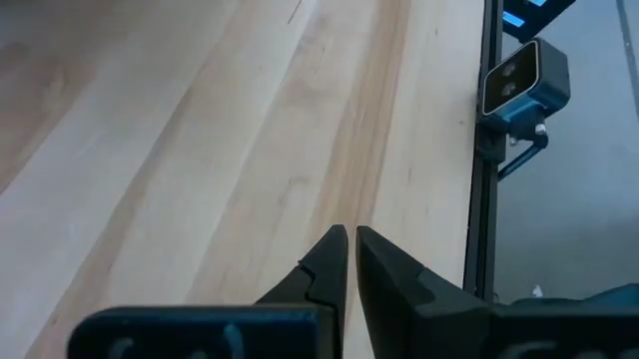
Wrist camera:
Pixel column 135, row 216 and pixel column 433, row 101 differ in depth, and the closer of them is pixel column 135, row 216.
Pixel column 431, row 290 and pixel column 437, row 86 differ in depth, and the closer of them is pixel column 431, row 290.
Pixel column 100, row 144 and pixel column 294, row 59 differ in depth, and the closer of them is pixel column 100, row 144.
